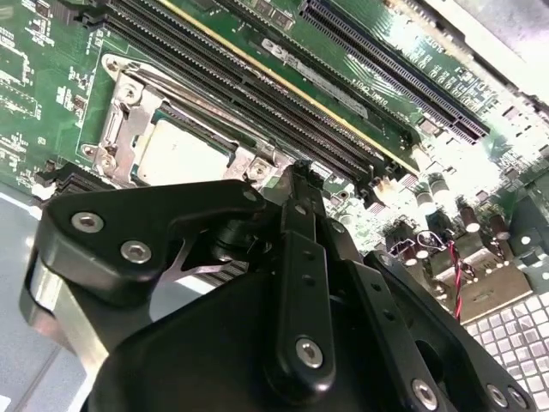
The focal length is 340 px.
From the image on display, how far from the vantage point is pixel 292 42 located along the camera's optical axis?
5.26 inches

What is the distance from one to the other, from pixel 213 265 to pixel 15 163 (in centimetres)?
16.7

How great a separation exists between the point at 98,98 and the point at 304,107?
100 mm

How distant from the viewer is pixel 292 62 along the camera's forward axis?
0.12 m

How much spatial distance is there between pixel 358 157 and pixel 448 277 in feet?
0.28

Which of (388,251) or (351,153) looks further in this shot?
(388,251)

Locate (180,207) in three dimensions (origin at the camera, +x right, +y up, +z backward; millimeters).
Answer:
(-26, -1, -94)

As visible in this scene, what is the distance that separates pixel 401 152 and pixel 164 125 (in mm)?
106

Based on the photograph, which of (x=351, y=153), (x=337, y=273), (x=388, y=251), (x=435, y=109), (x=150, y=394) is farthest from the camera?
(x=388, y=251)

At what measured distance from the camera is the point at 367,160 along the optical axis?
0.16m

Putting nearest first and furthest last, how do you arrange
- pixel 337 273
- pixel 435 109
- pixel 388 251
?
pixel 337 273, pixel 435 109, pixel 388 251

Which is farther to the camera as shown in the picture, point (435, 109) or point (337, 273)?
point (435, 109)

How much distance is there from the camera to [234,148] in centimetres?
16.6

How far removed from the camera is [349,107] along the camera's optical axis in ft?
0.41

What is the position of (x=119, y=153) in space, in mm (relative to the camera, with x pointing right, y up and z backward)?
(-79, 26, -174)

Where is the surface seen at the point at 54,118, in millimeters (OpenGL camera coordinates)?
(-114, 44, -175)

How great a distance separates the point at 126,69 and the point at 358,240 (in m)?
0.15

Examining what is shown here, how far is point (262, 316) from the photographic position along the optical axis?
7.7 centimetres

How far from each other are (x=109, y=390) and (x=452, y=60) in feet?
0.49

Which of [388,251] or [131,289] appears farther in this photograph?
[388,251]

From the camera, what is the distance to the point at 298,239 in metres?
0.10

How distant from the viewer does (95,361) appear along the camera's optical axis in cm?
6.6

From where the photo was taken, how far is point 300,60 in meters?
0.13
